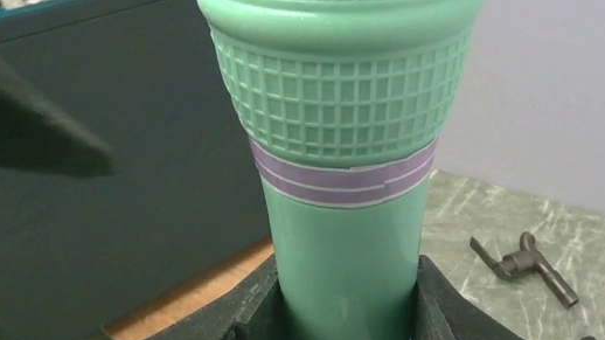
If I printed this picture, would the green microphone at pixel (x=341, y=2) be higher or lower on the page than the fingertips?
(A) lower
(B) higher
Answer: B
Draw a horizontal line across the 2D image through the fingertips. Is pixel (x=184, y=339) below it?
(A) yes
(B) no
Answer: A
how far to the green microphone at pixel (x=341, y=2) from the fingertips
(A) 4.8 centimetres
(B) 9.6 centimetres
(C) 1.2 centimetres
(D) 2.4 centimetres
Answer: B
